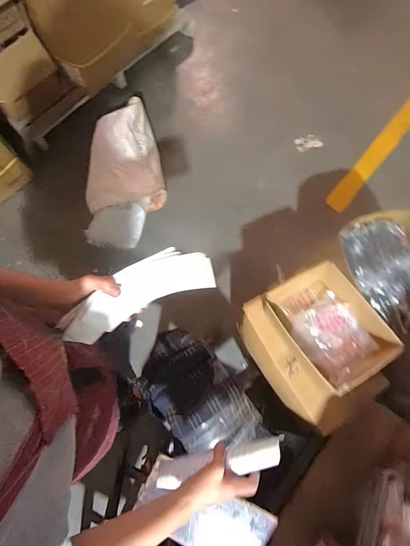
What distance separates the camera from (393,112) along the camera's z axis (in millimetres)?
1559

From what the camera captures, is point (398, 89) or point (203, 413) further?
point (398, 89)

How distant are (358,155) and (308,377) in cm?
123.6

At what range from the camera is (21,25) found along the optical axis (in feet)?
4.805

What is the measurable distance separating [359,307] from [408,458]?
2.081 feet

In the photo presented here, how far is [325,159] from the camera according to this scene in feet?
5.134

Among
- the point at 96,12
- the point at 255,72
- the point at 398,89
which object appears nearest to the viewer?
the point at 96,12

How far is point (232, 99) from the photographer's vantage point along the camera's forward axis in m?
1.725

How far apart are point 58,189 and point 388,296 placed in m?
1.728

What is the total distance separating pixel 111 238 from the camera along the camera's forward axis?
1543mm

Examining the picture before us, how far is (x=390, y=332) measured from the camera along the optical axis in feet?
2.786

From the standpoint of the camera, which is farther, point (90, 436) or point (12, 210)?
point (12, 210)

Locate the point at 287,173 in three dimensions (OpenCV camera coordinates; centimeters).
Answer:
(46.0, -55.3, 162.3)

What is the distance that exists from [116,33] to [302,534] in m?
2.254

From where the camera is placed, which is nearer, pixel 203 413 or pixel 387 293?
pixel 203 413

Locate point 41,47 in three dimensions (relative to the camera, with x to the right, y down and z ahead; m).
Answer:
(-0.869, -1.204, 1.549)

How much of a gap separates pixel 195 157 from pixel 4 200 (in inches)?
43.06

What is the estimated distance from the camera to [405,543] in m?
0.827

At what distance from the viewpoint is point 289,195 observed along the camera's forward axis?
1.616 meters

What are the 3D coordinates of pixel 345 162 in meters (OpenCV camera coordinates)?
(0.738, -0.580, 1.530)

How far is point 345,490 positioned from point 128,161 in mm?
1620

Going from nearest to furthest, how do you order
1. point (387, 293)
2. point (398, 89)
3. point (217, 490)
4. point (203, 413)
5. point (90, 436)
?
point (217, 490) < point (90, 436) < point (203, 413) < point (387, 293) < point (398, 89)

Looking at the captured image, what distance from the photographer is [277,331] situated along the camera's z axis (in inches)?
37.84
